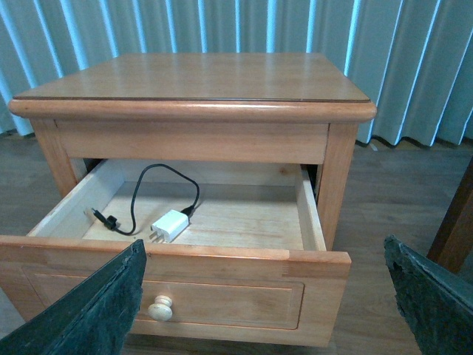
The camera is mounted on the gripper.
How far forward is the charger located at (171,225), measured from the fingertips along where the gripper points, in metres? Looks like 0.270 metres.
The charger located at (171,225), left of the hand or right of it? Left, as far as I can tell.
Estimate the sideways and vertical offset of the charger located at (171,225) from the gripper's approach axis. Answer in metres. Shift 0.107 metres left and 0.208 metres down.
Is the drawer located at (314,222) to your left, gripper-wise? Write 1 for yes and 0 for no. 0
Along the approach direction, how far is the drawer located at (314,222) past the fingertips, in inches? The drawer located at (314,222) is 8.4 inches ahead.
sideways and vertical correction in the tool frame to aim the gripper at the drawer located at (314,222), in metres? Move 0.087 metres right and 0.158 metres down.
